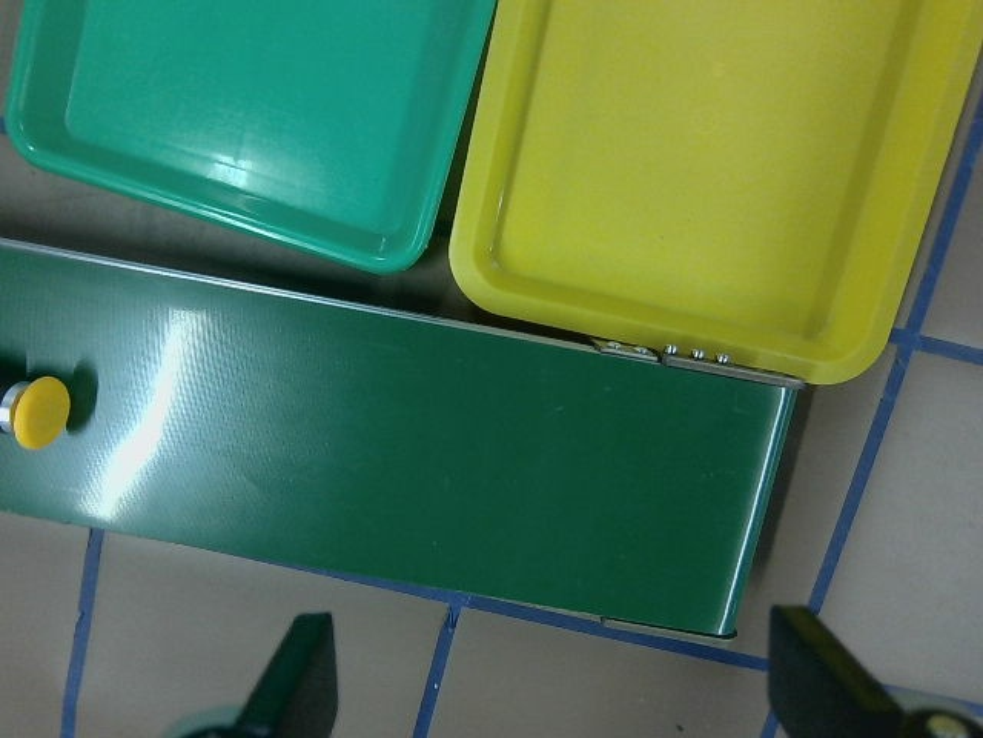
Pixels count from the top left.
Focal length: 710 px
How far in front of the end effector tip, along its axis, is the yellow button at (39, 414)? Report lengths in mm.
212 mm

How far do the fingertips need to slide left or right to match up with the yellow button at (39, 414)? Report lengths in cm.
left by 25.0 cm

